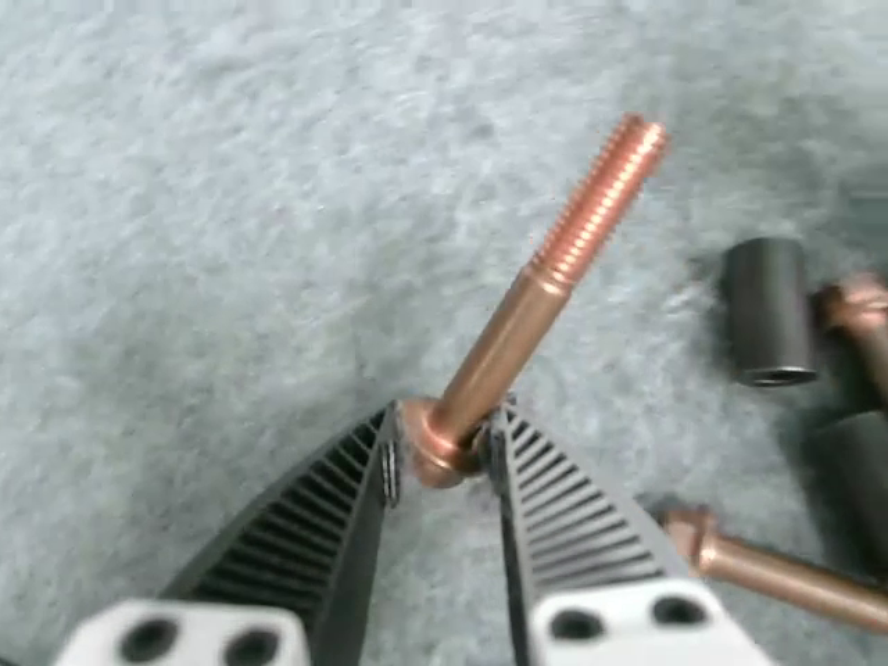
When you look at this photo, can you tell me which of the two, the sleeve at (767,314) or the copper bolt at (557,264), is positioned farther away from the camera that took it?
sleeve
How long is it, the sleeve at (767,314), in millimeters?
36
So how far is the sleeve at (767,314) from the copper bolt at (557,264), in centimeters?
6.5
